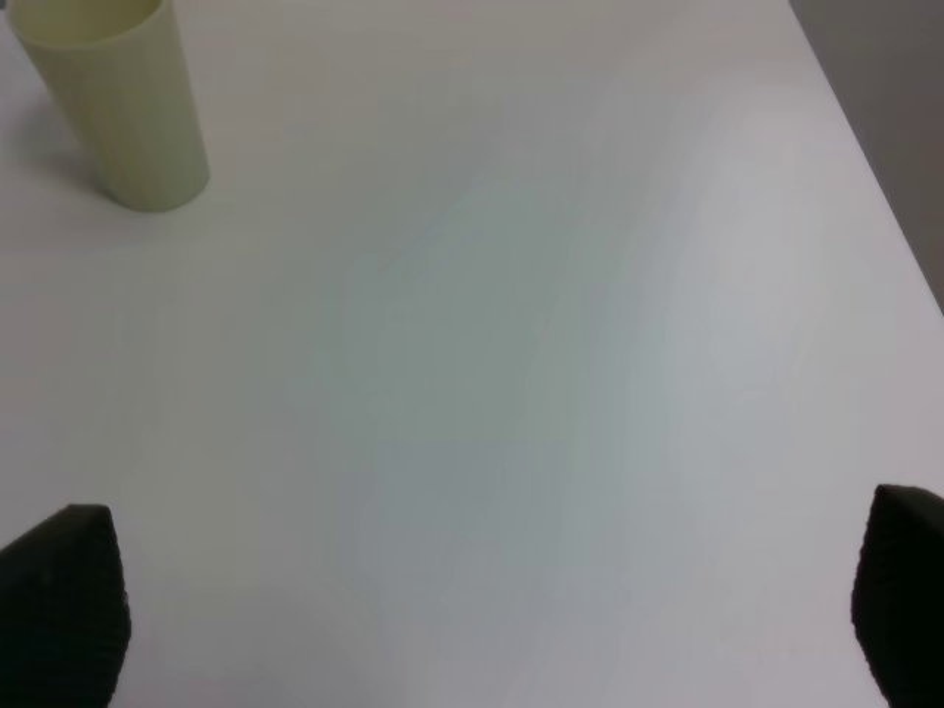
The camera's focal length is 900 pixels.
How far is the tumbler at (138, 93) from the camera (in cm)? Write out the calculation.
Real span ≈ 5.1 cm
Opposite edges: (62, 111), (189, 82)
Apparent span = √((189 - 62)² + (111 - 82)²) = 130 px
Distance = focal length · real span / apparent span = 900 · 5.1 / 130 = 35.3 cm
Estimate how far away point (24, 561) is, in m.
0.097
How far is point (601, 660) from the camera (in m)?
0.312
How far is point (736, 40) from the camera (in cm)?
54.5
